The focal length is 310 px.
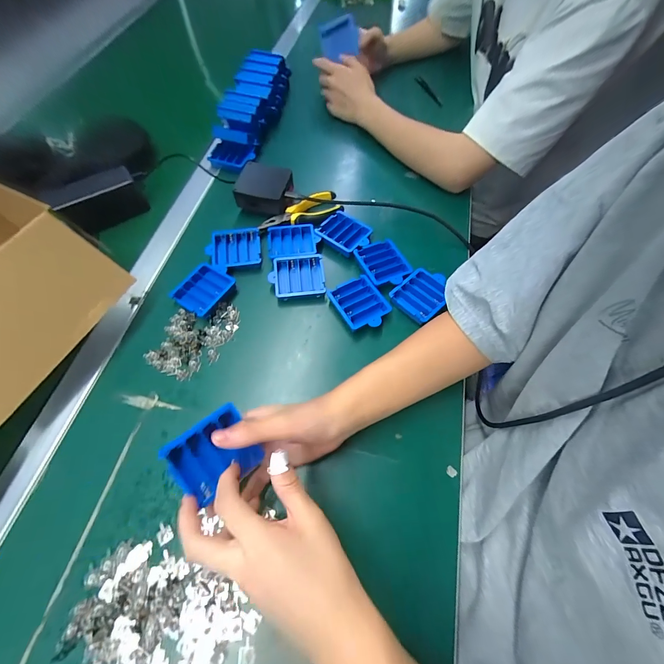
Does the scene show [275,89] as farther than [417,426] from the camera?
Yes

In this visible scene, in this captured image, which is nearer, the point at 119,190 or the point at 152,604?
the point at 152,604

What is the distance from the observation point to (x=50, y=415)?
1.271ft

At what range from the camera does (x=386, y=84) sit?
0.675m

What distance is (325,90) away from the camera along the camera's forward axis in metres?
0.597

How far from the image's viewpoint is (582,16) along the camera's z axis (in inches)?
14.64

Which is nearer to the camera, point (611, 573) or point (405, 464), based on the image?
point (611, 573)

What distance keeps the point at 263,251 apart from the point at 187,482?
32.8 centimetres

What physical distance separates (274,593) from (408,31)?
3.220 ft

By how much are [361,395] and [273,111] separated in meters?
0.574

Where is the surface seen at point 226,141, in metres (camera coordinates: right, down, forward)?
(-0.192, -0.349, 0.558)

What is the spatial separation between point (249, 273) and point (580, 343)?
15.67 inches

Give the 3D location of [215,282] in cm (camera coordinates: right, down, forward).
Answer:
(-16.6, -7.0, 43.5)

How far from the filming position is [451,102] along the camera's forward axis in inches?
24.90

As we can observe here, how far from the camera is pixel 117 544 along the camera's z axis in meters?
0.305

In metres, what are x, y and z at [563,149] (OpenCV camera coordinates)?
(0.443, -0.349, 0.585)

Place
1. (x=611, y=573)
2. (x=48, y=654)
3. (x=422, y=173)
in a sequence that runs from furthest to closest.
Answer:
(x=422, y=173) → (x=48, y=654) → (x=611, y=573)

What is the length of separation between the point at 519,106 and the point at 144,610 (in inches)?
28.68

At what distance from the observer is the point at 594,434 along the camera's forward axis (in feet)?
0.718

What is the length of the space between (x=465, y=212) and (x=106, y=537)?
65.3 cm

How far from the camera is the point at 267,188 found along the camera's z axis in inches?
18.99

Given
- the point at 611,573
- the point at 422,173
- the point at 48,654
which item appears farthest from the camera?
the point at 422,173

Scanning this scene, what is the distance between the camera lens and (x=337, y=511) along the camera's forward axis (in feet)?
1.054
